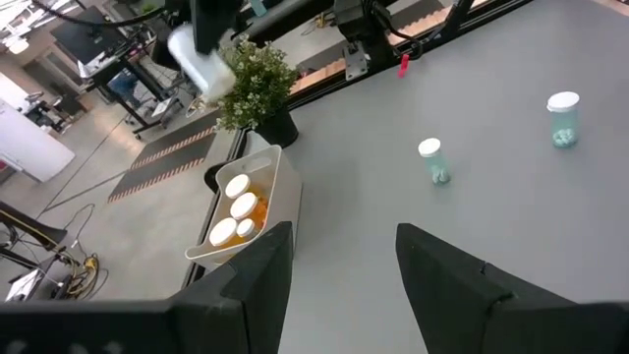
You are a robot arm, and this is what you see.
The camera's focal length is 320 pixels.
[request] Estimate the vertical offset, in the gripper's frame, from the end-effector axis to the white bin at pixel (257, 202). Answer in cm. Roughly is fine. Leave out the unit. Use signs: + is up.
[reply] -14
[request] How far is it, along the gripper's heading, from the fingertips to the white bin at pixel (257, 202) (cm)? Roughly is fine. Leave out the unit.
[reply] 34
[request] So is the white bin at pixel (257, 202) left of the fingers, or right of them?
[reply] left
